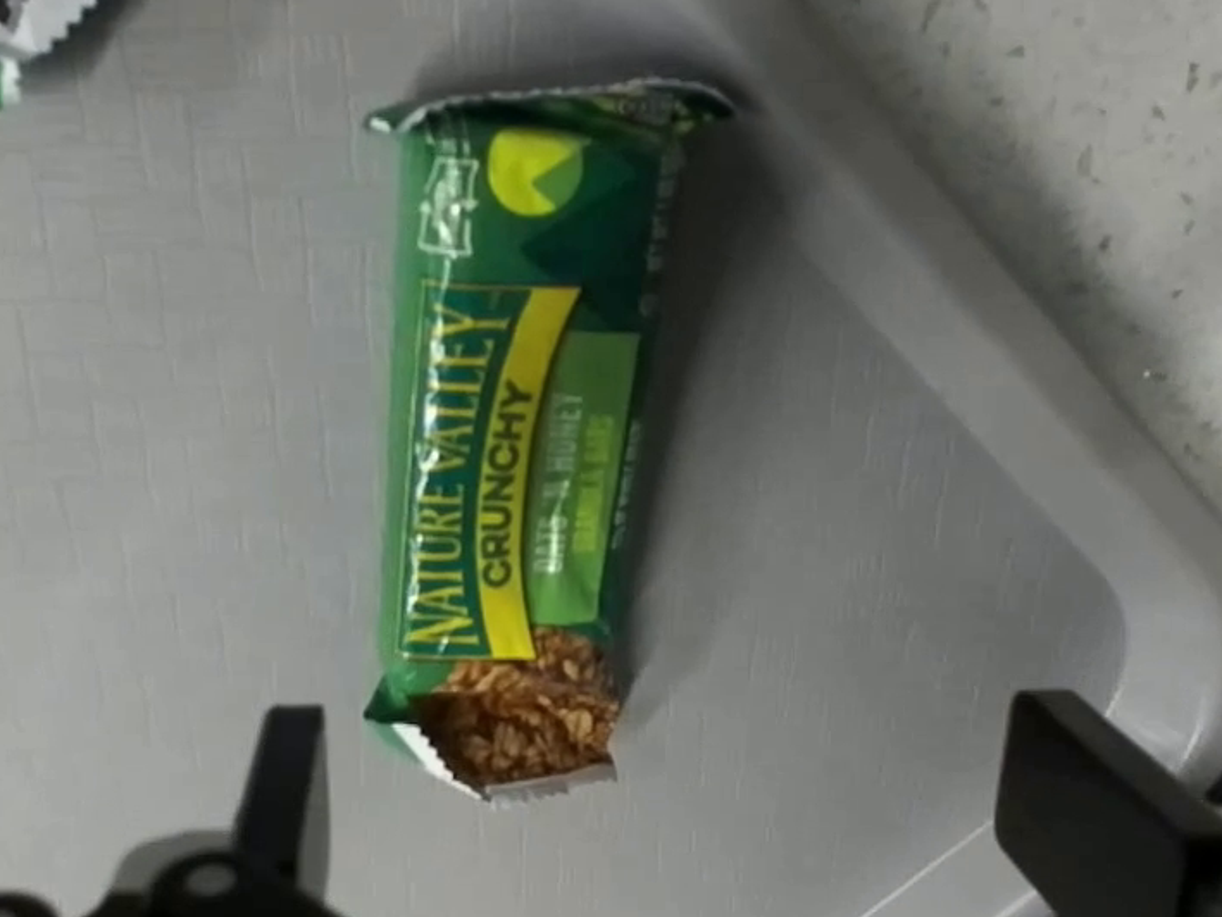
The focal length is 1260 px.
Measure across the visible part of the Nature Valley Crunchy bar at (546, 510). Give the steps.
Real size ~ 12.8 cm
Endpoints: (545, 792), (549, 92)
Size in the image = sqrt((549 - 545)**2 + (792 - 92)**2) = 700 px
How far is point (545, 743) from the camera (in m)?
0.247
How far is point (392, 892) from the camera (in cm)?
27.9
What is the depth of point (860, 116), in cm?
19.9
